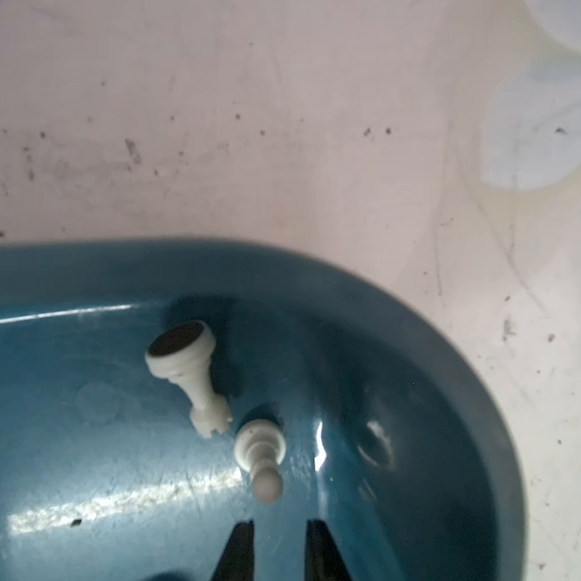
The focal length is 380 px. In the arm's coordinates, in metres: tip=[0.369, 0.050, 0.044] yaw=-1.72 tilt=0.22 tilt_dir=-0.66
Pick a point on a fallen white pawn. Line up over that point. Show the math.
Fallen white pawn: pixel (260, 460)
Spot straight below the gripper: (263, 465)
Error right in the picture ≈ -0.002 m
Error up in the picture ≈ 0.011 m
Picture right, in the arm's axes = (cos(yaw), sin(yaw)) = (cos(-1.72), sin(-1.72)) = (-0.149, -0.989)
Picture up, in the arm's axes = (-sin(yaw), cos(yaw)) = (0.989, -0.149)
Move = error right * picture right + error up * picture up = -0.002 * (-0.149, -0.989) + 0.011 * (0.989, -0.149) = (0.011, 0.000) m
Goal = tip + move = (0.369, 0.050) + (0.011, 0.000) = (0.380, 0.050) m
Distance to move = sqrt(0.011^2 + 0.000^2) = 0.011 m
Lined up to begin with (within 0.02 m)? 0.011 < 0.02, so yes
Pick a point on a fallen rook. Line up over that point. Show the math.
Fallen rook: pixel (186, 371)
Spot straight below the gripper: (263, 465)
Error right in the picture ≈ -0.020 m
Error up in the picture ≈ 0.037 m
Picture right, in the arm's axes = (cos(yaw), sin(yaw)) = (cos(-1.72), sin(-1.72)) = (-0.149, -0.989)
Picture up, in the arm's axes = (-sin(yaw), cos(yaw)) = (0.989, -0.149)
Move = error right * picture right + error up * picture up = -0.020 * (-0.149, -0.989) + 0.037 * (0.989, -0.149) = (0.040, 0.014) m
Goal = tip + move = (0.369, 0.050) + (0.040, 0.014) = (0.409, 0.064) m
Distance to move = sqrt(0.040^2 + 0.014^2) = 0.042 m
Lined up to begin with (within 0.02 m)? 0.042 >= 0.02, so no
